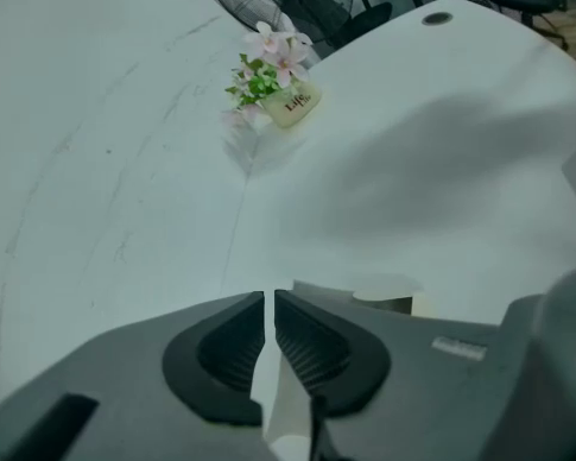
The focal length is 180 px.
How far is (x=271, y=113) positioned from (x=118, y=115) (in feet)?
0.924

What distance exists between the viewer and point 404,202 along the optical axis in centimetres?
16.8

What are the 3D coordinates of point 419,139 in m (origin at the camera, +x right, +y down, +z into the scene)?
(0.155, -0.098, 0.170)

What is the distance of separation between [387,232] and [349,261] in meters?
0.048

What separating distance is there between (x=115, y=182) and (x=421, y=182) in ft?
1.228

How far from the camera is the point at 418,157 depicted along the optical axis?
0.168 meters

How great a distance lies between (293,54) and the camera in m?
0.189

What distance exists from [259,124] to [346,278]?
0.432 m

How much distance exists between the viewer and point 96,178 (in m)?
0.153

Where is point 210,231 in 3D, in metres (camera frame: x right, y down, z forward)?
(-0.134, 0.003, 0.294)

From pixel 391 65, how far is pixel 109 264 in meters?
0.528

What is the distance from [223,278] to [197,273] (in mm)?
51

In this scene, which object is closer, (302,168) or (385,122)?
(385,122)

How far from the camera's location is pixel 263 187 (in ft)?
1.064

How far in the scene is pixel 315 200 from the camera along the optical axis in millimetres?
240

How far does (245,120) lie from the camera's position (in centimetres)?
39.1

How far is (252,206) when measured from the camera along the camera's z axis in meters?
0.325

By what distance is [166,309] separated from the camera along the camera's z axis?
0.720ft

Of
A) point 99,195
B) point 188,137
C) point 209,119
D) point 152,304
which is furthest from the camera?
point 209,119

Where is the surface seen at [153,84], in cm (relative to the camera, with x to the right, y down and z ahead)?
(-24.2, -26.7, 20.9)

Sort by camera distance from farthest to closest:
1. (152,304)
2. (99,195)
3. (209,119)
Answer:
(209,119) > (152,304) > (99,195)

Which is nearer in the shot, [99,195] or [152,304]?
[99,195]

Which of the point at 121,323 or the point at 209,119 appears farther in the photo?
the point at 209,119
